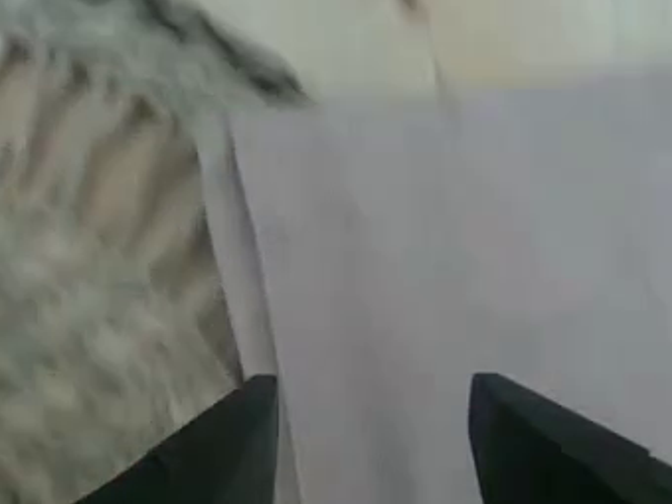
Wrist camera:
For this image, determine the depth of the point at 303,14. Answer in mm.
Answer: Roughly 171 mm.
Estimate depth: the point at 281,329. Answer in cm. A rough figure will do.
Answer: 15 cm or so.
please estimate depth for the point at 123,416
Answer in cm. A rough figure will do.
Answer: About 14 cm.
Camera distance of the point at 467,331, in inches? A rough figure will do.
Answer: I'd say 6 in.
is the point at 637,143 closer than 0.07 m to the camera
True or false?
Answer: false
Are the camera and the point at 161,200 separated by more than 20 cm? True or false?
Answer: false
